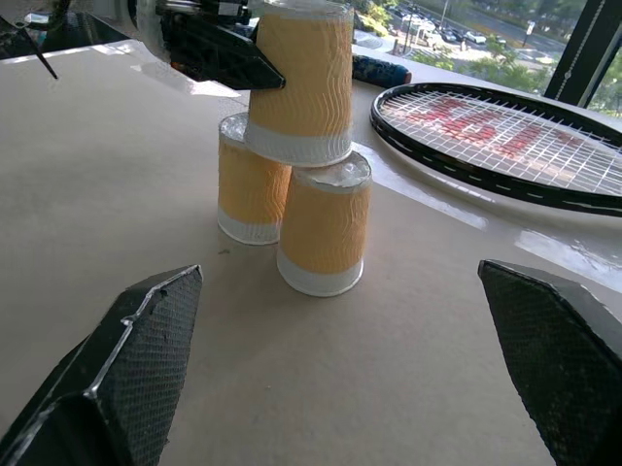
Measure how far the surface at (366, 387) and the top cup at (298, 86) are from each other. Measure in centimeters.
17.6 centimetres
